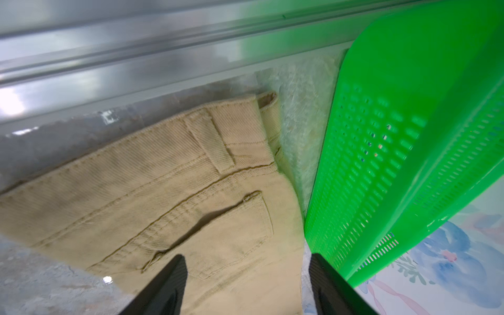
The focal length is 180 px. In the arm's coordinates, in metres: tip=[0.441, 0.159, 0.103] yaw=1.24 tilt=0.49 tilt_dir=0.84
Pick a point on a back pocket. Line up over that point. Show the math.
Back pocket: pixel (239, 231)
Going straight down, the gripper lands at: (210, 174)
Error right in the image ≈ 0.024 m
Error up in the image ≈ -0.098 m
Image right, in the arm's axes = (cos(yaw), sin(yaw)) = (cos(1.24), sin(1.24)) = (0.325, 0.946)
Image up, in the arm's axes = (-sin(yaw), cos(yaw)) = (-0.946, 0.325)
Move = error right * image right + error up * image up = 0.024 * (0.325, 0.946) + (-0.098) * (-0.946, 0.325) = (0.101, -0.009) m
Goal = tip + move = (0.441, 0.159) + (0.101, -0.009) = (0.542, 0.150) m
Distance to move = sqrt(0.101^2 + (-0.009)^2) = 0.101 m
Lined up before moving (within 0.02 m)? 0.101 >= 0.02, so no
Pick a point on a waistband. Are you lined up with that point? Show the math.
Waistband: pixel (163, 152)
Going straight down, the gripper lands at: (210, 174)
Error right in the image ≈ -0.028 m
Error up in the image ≈ 0.029 m
Image right, in the arm's axes = (cos(yaw), sin(yaw)) = (cos(1.24), sin(1.24)) = (0.325, 0.946)
Image up, in the arm's axes = (-sin(yaw), cos(yaw)) = (-0.946, 0.325)
Move = error right * image right + error up * image up = -0.028 * (0.325, 0.946) + 0.029 * (-0.946, 0.325) = (-0.037, -0.017) m
Goal = tip + move = (0.441, 0.159) + (-0.037, -0.017) = (0.404, 0.142) m
Distance to move = sqrt((-0.037)^2 + (-0.017)^2) = 0.041 m
Lined up (within 0.02 m)? 0.041 >= 0.02, so no
